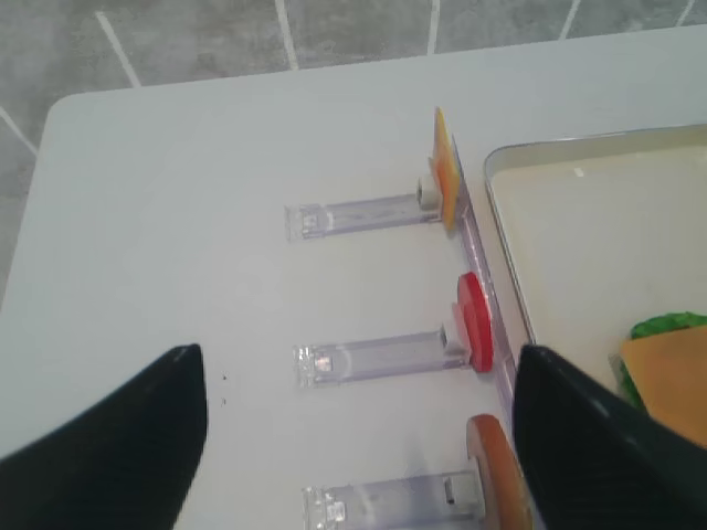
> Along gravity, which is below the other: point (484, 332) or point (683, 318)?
point (683, 318)
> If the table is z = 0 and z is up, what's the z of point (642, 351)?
approximately 4.1 centimeters
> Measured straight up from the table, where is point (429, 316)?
approximately 0.0 centimeters
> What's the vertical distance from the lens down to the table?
approximately 45.3 centimeters
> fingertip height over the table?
approximately 33.4 centimeters
